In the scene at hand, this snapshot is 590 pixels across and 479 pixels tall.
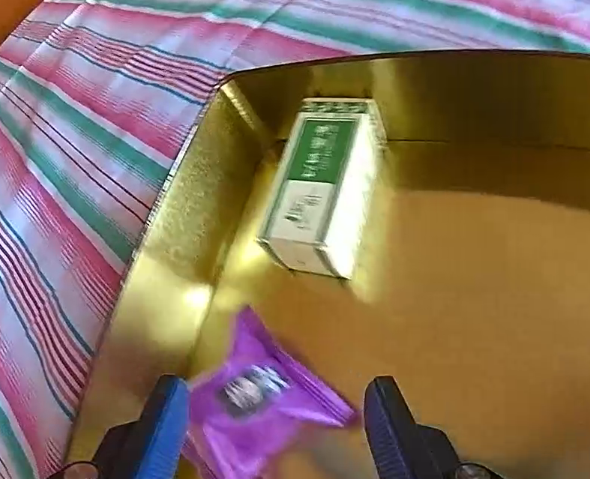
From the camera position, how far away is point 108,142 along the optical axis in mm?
297

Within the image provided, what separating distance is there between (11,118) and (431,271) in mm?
421

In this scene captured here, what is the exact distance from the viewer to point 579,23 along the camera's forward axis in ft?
0.656

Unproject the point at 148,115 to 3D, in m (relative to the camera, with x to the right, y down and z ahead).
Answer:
(-0.098, -0.084, 0.293)

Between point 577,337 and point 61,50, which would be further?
point 61,50

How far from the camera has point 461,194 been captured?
18.2 cm

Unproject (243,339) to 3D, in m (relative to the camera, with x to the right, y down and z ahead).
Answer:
(-0.018, 0.035, 0.160)

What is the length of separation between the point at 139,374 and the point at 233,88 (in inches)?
5.00

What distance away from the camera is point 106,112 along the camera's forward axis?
0.318 metres

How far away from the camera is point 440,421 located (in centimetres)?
14.7

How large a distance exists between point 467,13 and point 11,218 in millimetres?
333

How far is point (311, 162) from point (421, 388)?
0.309 ft

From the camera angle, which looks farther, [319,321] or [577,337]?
[319,321]

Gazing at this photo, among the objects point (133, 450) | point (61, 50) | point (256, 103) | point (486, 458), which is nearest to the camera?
point (133, 450)

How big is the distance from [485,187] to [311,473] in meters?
0.132

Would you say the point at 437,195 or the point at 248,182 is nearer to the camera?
the point at 437,195

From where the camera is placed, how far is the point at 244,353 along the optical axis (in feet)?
0.510

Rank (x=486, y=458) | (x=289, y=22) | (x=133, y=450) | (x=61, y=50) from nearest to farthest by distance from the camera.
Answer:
1. (x=133, y=450)
2. (x=486, y=458)
3. (x=289, y=22)
4. (x=61, y=50)

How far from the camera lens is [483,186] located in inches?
7.09

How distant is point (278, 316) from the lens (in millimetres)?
188

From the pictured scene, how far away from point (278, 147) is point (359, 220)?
65 millimetres

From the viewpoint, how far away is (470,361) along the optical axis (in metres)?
0.152

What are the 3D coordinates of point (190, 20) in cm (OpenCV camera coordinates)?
(-8.1, -17.7, 33.5)
